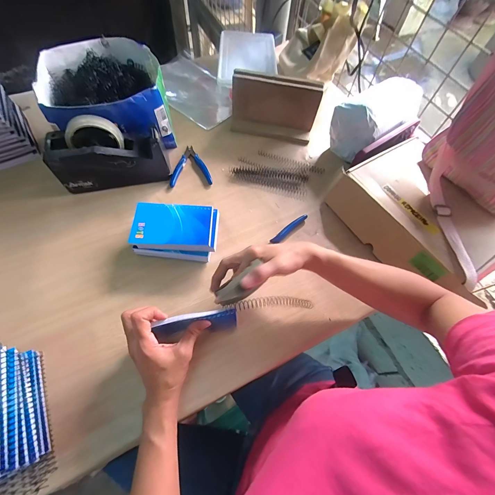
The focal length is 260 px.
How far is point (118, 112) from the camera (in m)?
0.499
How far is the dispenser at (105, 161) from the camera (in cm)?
50.9
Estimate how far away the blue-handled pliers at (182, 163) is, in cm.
58.6
